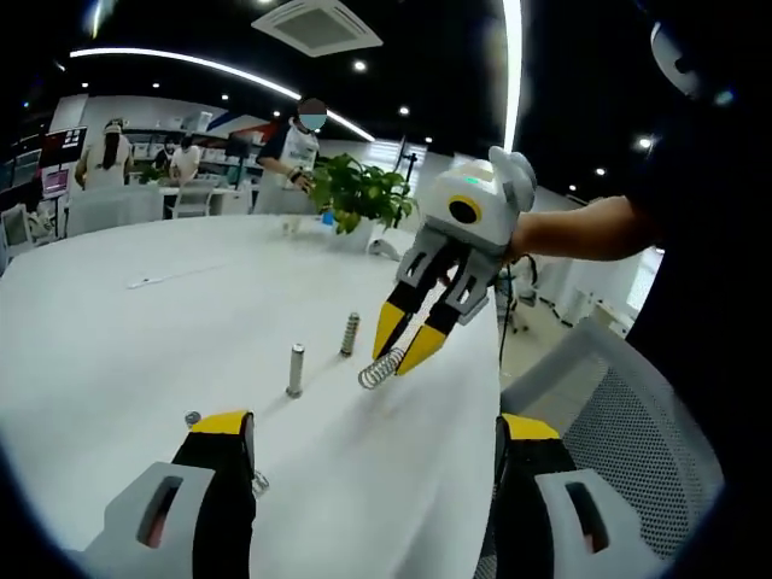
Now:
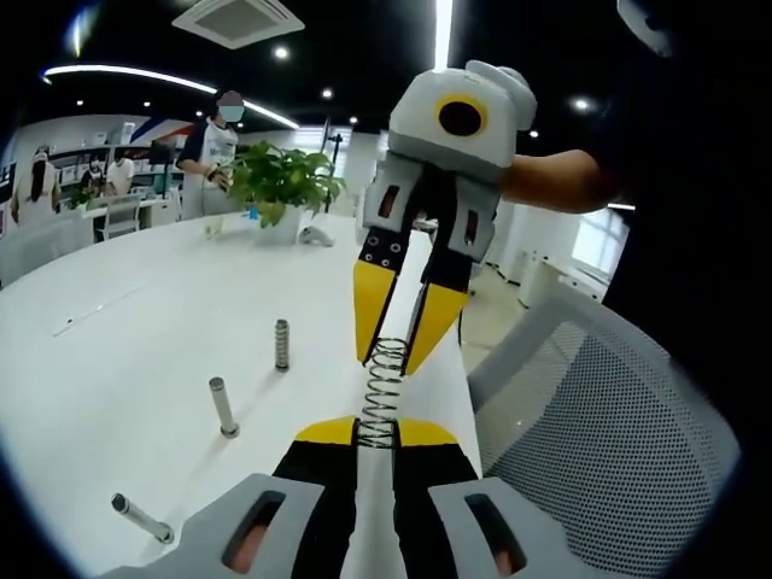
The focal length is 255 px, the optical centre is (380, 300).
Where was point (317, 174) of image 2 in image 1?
[393, 192]
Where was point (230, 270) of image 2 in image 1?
[305, 267]
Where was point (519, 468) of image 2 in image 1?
hidden
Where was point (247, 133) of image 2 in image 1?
[325, 139]
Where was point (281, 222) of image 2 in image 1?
[355, 231]
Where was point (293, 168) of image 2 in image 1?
[371, 183]
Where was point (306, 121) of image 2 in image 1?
[383, 135]
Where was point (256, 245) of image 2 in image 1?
[329, 248]
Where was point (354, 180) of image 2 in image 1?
[424, 199]
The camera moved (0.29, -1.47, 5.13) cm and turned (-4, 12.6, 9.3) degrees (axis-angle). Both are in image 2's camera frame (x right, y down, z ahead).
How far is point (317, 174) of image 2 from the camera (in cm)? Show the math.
Same point in image 1: (393, 192)
Lens distortion: too large to triangulate
Estimated depth ≈ 70.9 cm
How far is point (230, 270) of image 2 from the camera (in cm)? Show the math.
Same point in image 1: (305, 267)
Lens distortion: too large to triangulate
Estimated depth ≈ 48.0 cm
